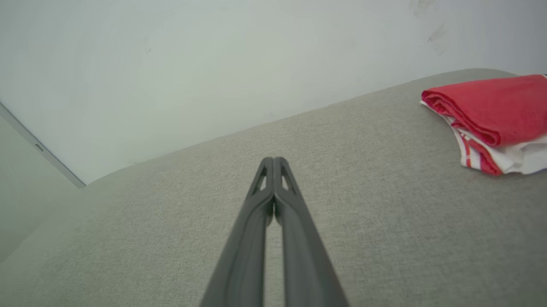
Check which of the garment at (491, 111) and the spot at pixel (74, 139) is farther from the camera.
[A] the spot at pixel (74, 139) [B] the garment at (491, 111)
A
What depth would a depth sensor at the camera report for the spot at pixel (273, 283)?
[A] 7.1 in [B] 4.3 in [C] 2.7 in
A
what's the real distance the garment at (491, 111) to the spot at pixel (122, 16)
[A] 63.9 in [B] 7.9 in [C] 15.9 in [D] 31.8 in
D
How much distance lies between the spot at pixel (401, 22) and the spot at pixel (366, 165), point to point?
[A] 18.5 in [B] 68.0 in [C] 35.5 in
A
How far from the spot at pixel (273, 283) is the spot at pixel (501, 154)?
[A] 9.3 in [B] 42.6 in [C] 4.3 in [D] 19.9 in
A
